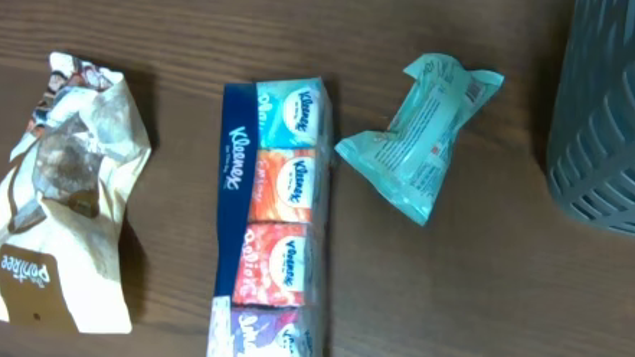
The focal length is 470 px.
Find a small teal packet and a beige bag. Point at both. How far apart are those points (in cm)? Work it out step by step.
Small teal packet: at (399, 156), depth ~ 33.5 cm
Beige bag: at (45, 258), depth ~ 33.5 cm
Difference across the image ~ 26.6 cm
Depth difference = 33.5 - 33.5 = 0.0 cm
Total distance = sqrt(difference across the image**2 + depth difference**2) = sqrt(26.6**2 + 0.0**2) = 26.6 cm
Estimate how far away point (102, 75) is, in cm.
37.6
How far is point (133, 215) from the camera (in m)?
0.385
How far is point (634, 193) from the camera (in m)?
0.227
